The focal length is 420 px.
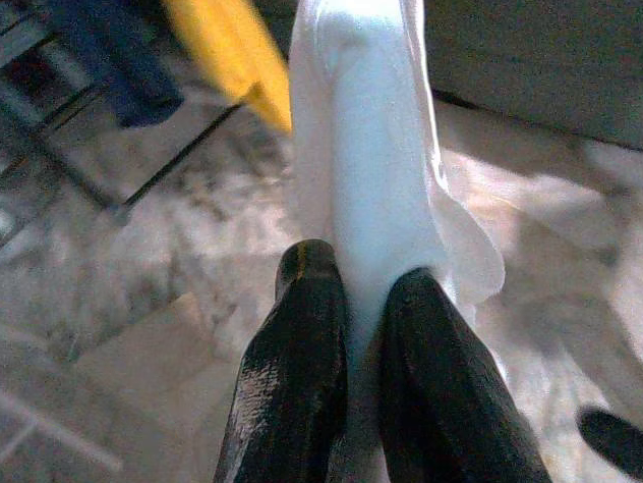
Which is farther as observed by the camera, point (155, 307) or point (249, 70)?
point (155, 307)

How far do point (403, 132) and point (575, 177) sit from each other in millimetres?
979

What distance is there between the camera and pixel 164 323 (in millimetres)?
938

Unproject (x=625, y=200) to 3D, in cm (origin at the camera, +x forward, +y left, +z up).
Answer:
(84.7, -63.5, 8.6)

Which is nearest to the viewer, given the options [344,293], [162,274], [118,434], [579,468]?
[344,293]

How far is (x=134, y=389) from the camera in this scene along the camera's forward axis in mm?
873

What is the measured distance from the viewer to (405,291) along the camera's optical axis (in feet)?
0.226

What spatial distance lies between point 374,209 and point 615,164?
1040 mm

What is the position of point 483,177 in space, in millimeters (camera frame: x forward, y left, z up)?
(936, -372, 146)

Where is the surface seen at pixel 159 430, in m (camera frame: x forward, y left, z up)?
(0.824, 0.327, -0.381)

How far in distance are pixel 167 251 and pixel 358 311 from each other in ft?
3.508

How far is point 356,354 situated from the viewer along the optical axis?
0.070m

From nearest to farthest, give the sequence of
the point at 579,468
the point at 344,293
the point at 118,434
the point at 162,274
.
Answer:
the point at 344,293, the point at 579,468, the point at 118,434, the point at 162,274

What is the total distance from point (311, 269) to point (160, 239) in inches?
43.38

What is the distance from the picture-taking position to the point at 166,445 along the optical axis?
80.9 centimetres

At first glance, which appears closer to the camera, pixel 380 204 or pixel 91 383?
pixel 380 204

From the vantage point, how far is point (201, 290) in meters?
0.961

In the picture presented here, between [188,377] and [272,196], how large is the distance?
47.7 cm

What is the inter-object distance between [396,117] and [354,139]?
0.010 m

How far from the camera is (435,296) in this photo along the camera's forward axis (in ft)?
0.221

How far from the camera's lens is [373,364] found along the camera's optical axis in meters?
0.070

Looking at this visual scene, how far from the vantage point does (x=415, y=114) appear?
0.085 metres

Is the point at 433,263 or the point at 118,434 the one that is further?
the point at 118,434
